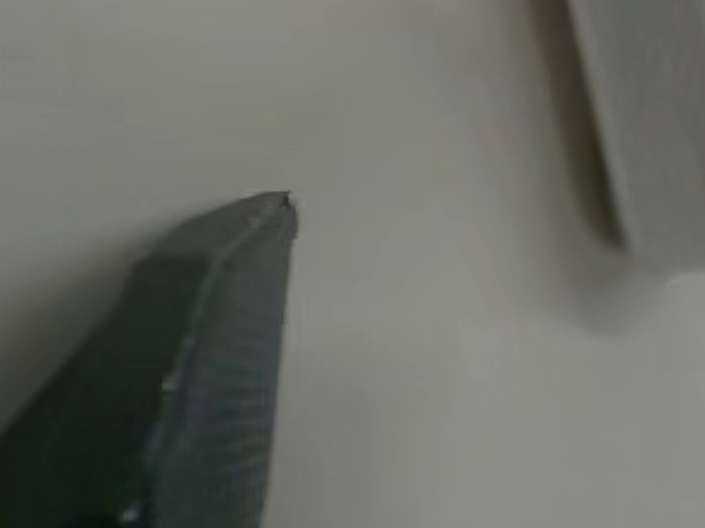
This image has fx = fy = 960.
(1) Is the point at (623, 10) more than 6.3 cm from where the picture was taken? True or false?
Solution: True.
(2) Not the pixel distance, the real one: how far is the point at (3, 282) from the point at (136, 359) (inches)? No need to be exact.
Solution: Approximately 1 in.
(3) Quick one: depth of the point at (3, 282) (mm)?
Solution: Approximately 85 mm.
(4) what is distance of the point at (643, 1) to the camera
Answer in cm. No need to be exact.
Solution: Approximately 13 cm.
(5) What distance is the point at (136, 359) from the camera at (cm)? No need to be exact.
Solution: Approximately 7 cm.
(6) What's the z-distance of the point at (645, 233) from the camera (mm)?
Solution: Approximately 148 mm.
